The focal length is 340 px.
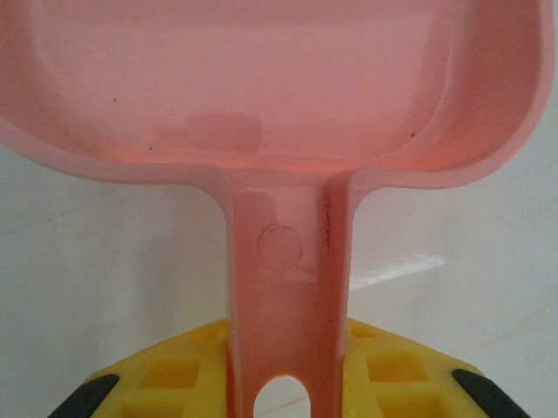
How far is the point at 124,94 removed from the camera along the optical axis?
0.338 ft

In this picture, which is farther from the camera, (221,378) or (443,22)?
(443,22)

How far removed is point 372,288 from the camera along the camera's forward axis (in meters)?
0.13

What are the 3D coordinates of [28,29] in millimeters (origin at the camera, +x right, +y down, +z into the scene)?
(-71, -51, 96)

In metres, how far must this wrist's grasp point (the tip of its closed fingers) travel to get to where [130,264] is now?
0.06

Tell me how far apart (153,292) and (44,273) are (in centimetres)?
3.3

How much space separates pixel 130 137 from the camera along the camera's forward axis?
4.09 inches

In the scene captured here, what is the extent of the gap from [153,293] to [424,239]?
9.9cm

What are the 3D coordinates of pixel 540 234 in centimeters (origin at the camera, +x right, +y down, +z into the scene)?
(10.7, 1.1, 14.0)

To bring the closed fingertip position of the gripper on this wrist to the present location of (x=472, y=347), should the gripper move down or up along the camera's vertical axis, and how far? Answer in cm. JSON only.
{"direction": "down", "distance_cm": 2.2}

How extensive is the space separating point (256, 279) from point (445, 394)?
40mm

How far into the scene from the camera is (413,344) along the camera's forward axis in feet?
0.25

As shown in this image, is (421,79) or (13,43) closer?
(13,43)

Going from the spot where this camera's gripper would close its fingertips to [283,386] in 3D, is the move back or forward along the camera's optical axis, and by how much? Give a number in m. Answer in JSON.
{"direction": "forward", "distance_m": 0.030}

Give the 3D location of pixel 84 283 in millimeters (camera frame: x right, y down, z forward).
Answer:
(-62, 24, 108)

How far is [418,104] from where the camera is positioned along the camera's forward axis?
0.12 m

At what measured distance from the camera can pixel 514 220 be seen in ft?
0.45

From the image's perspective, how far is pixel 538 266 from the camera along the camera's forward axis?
141 mm

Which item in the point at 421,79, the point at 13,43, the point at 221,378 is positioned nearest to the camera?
the point at 221,378

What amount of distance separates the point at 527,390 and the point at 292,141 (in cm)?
14.8

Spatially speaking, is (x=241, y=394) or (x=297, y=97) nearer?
(x=241, y=394)

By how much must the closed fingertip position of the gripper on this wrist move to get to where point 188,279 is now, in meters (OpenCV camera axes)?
(-0.032, -0.011, 0.020)

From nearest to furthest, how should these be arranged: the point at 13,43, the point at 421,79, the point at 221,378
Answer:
1. the point at 221,378
2. the point at 13,43
3. the point at 421,79

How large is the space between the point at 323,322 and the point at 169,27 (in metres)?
0.10

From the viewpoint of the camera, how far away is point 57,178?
0.10 metres

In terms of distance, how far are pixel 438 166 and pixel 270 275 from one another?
55mm

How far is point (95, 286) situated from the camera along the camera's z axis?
10.8 cm
